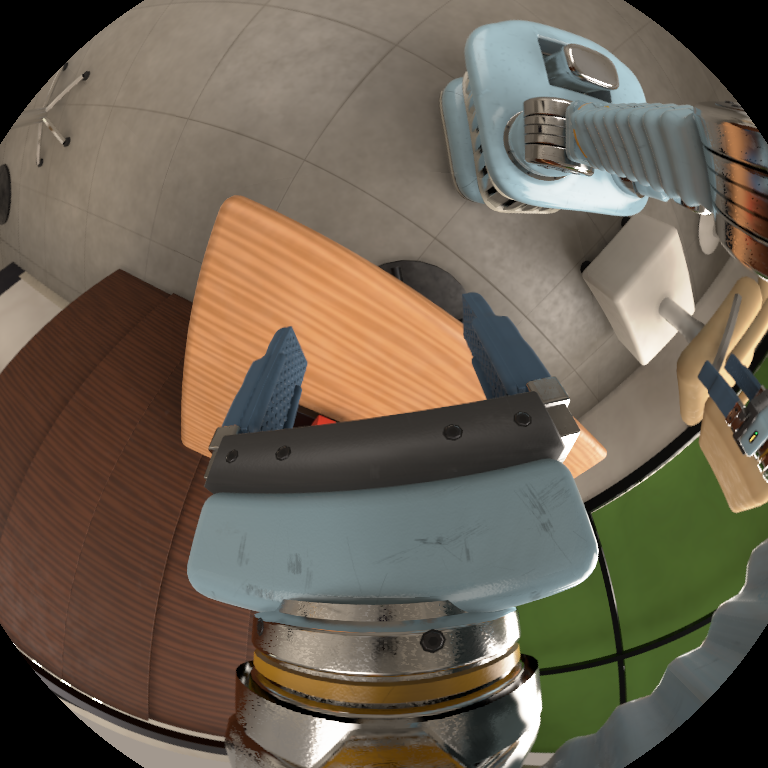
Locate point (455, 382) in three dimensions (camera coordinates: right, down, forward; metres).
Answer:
(0.131, -0.003, 0.488)

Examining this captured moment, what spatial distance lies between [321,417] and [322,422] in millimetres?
11

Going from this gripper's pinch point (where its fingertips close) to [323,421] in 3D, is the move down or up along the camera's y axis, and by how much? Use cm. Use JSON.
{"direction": "down", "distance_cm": 10.2}

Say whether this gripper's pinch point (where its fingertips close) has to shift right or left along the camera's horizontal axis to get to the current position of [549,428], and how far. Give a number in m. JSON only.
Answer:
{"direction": "right", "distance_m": 0.042}

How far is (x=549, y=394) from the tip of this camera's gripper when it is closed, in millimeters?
100

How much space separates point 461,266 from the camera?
1.044m

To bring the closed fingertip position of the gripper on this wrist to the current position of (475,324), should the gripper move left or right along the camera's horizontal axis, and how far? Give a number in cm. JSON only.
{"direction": "right", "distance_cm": 4.3}

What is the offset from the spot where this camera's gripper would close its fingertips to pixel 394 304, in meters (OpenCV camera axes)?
(0.018, -0.084, 0.233)

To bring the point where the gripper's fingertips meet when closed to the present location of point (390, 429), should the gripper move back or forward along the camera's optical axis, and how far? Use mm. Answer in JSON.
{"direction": "back", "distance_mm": 84}

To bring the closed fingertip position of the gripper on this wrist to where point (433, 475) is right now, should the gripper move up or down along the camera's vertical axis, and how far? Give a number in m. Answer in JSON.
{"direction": "down", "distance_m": 0.050}

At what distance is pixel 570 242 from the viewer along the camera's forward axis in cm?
91.7

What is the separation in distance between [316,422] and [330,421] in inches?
1.14

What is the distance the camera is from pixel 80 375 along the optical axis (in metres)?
0.552

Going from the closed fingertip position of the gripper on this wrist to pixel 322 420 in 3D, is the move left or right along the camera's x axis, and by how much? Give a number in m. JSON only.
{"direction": "left", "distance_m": 0.114}

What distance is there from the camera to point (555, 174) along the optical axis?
1.020 ft

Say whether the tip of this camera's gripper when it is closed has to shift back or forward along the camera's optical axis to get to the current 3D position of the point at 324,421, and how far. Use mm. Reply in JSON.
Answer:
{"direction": "forward", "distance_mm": 359}

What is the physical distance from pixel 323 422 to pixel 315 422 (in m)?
0.017

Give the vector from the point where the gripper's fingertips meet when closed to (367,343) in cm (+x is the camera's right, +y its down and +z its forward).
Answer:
(-2.3, -3.4, 27.9)

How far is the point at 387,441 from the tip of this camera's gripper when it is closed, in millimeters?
98

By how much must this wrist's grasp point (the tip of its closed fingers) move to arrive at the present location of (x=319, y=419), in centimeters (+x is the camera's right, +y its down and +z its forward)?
(-12.0, 9.8, 35.5)
